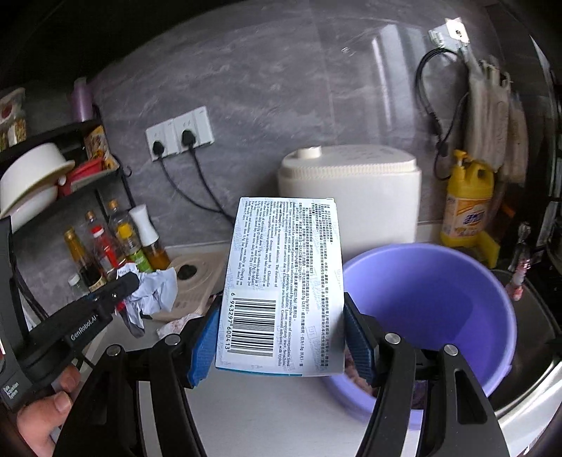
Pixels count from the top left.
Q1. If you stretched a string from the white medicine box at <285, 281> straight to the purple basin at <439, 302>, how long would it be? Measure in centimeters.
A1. 22.6

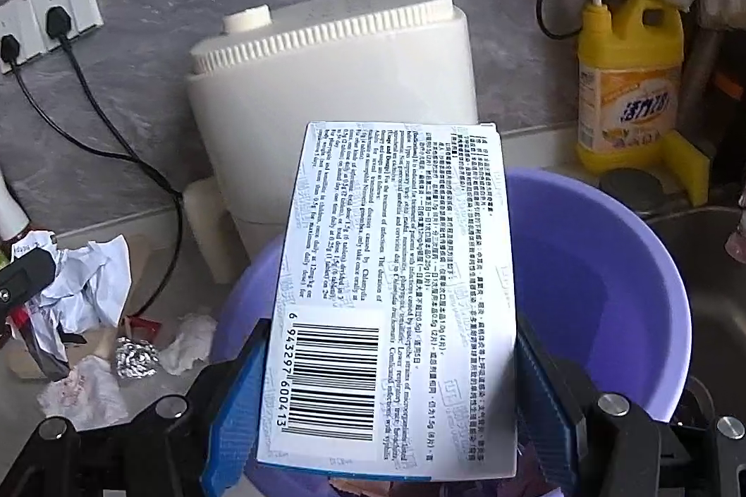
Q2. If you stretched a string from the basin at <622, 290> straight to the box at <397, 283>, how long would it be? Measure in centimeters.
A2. 12.8

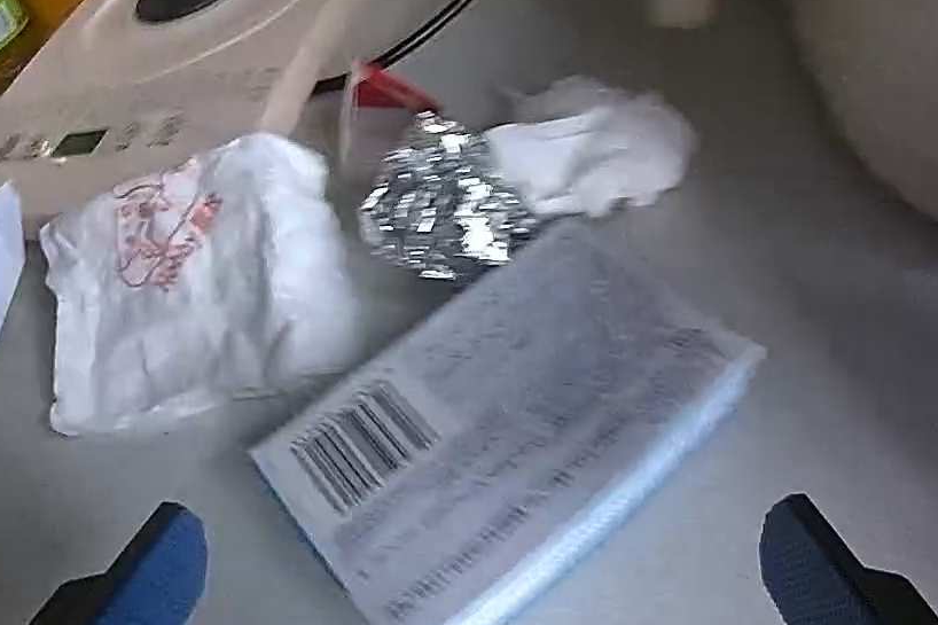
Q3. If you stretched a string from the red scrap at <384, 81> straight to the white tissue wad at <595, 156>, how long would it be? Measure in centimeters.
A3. 7.6

